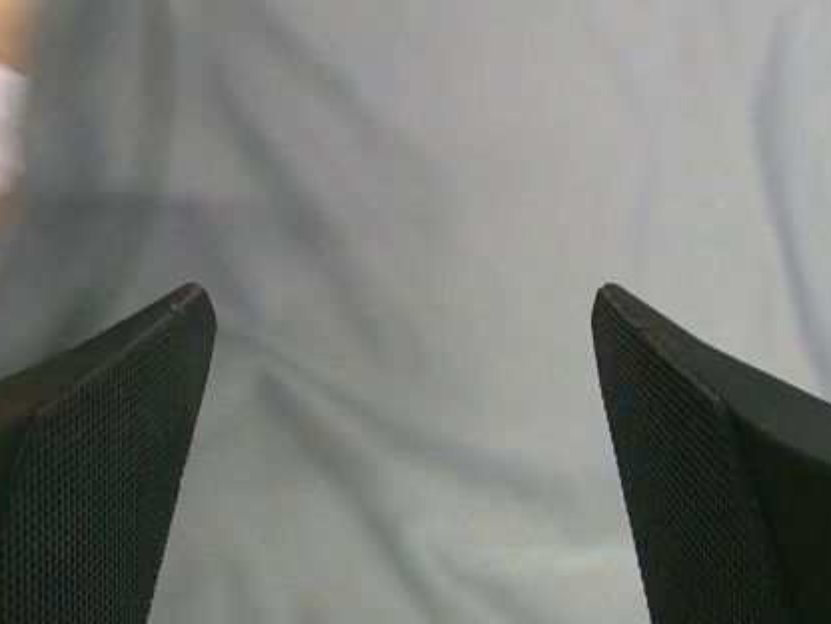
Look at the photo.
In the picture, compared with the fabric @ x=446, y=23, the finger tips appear lower.
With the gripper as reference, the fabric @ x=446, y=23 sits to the right.
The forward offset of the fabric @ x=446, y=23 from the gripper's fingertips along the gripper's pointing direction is 4 in.
